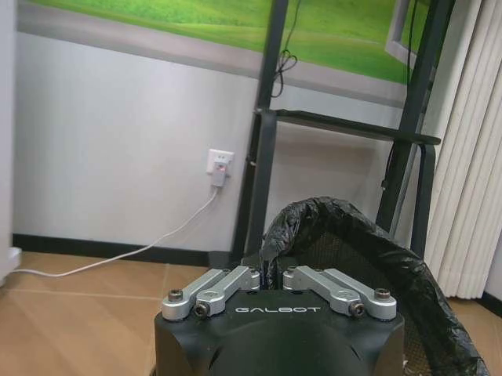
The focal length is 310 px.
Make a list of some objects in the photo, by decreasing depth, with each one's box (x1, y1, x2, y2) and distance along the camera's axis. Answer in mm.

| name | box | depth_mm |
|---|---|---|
| white wall socket | [206, 149, 235, 176] | 1063 |
| white power adapter | [211, 161, 228, 187] | 1050 |
| black cable | [381, 0, 418, 190] | 1048 |
| black cable | [271, 0, 302, 98] | 1041 |
| white curtain | [424, 0, 502, 298] | 1025 |
| black metal stand | [231, 0, 453, 263] | 824 |

